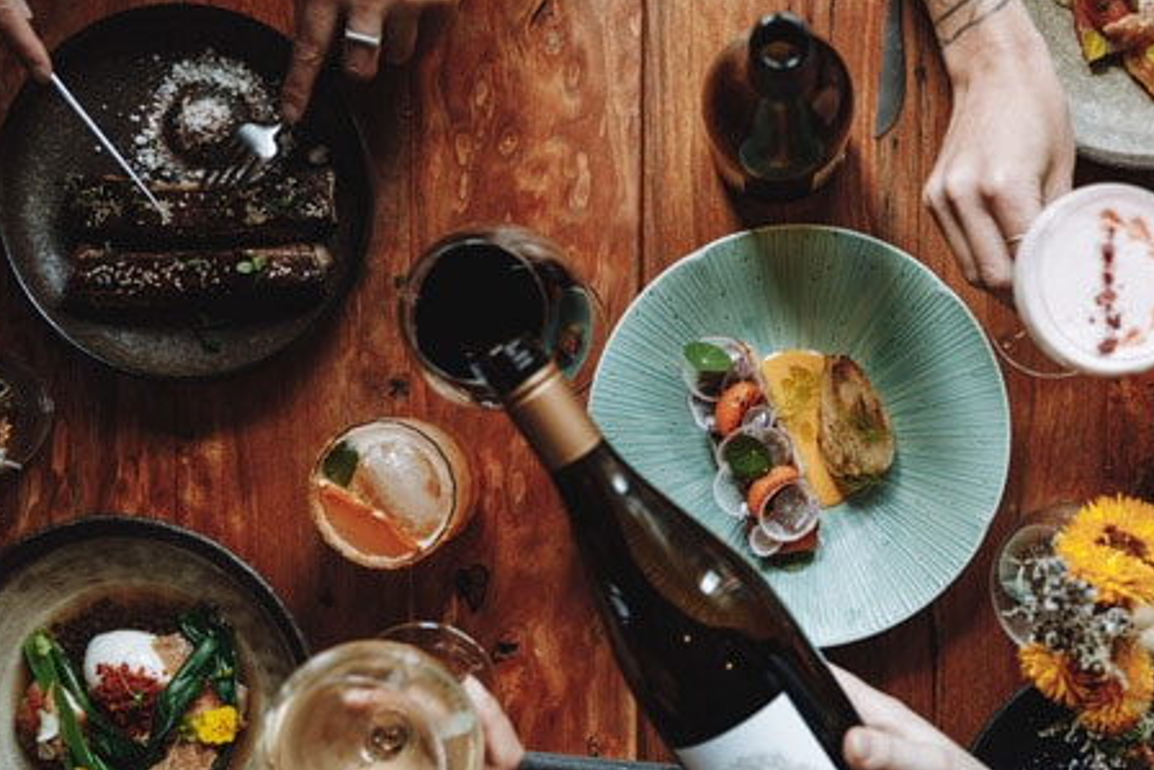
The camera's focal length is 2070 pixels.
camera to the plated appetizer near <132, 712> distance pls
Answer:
1164 mm
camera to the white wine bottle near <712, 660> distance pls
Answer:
1047 mm
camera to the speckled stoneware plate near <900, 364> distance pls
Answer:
1148 mm
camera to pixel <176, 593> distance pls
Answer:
1174 mm
